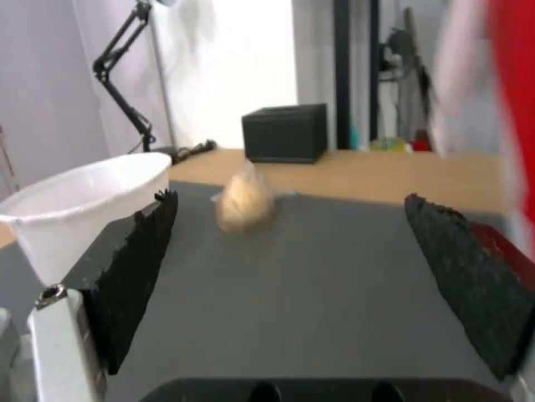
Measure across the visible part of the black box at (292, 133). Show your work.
Physical span ≈ 22.0 cm
Opposite edges: (243, 135), (326, 133)
Span in pixels = sqrt((326 - 243)^2 + (135 - 133)^2) = 83 px
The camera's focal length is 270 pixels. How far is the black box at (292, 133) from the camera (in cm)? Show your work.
Distance = focal length * physical span / span in pixels = 270 * 22.0 / 83 = 71.6 cm
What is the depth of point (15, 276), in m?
0.449
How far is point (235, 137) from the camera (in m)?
0.914
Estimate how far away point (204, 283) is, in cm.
36.5
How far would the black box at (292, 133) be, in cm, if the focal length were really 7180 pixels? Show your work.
Distance = focal length * physical span / span in pixels = 7180 * 22.0 / 83 = 1903.1 cm
